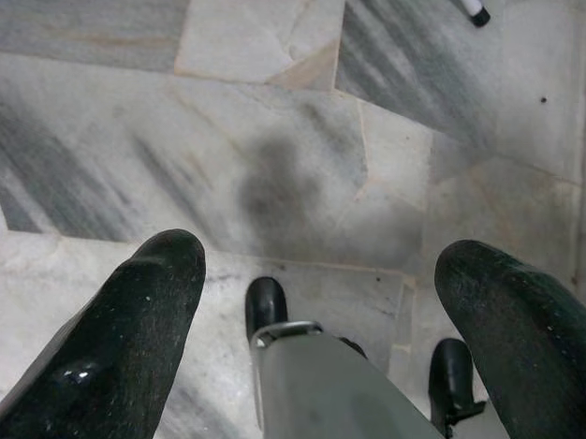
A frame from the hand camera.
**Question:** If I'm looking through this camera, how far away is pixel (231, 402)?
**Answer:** approximately 61.1 centimetres

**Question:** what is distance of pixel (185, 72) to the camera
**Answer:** approximately 67.1 centimetres

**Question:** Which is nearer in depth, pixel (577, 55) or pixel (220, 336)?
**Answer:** pixel (220, 336)

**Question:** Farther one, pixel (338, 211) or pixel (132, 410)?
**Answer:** pixel (338, 211)

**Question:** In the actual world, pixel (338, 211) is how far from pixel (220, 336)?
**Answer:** approximately 28.7 centimetres

